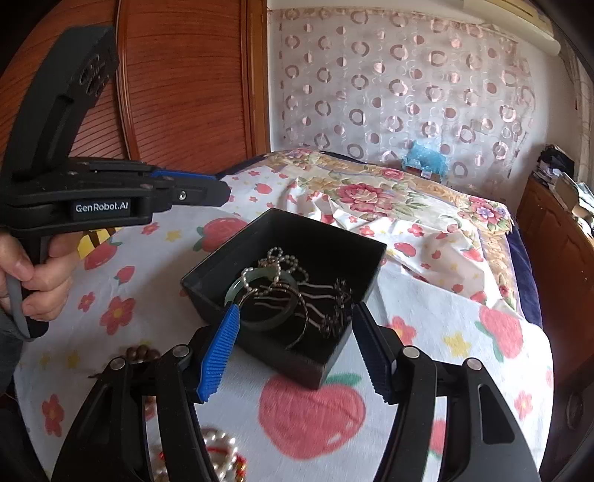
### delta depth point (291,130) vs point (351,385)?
185.3 cm

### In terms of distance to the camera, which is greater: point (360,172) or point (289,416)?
point (360,172)

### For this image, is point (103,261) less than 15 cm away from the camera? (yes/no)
no

